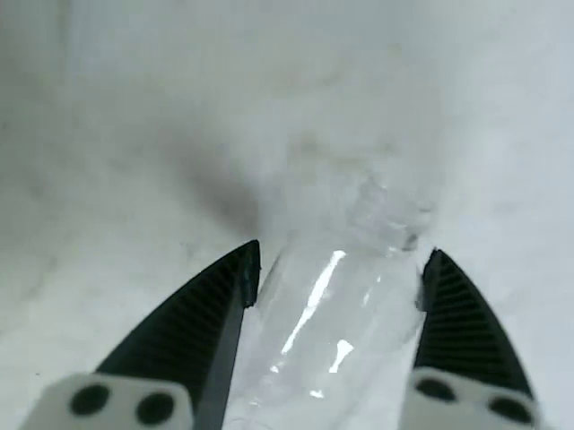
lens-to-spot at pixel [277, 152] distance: 0.12 metres
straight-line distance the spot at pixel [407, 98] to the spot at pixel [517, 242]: 0.06 metres
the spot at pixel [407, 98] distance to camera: 0.12 metres
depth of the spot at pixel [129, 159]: 0.12 metres
